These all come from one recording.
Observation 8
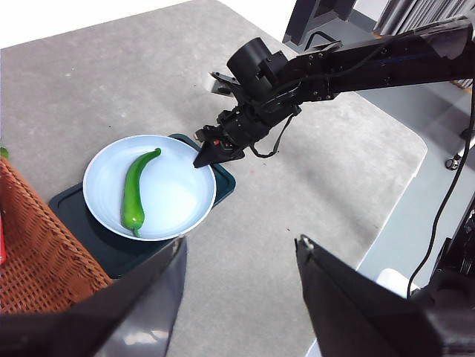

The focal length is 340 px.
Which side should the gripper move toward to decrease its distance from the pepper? left
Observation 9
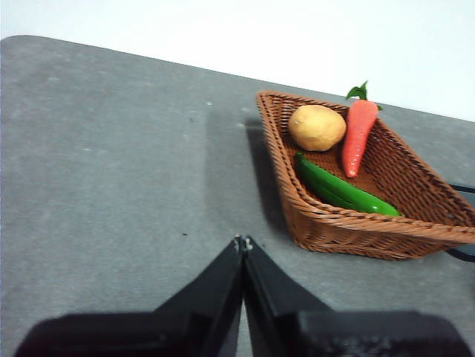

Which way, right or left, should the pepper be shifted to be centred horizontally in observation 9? left
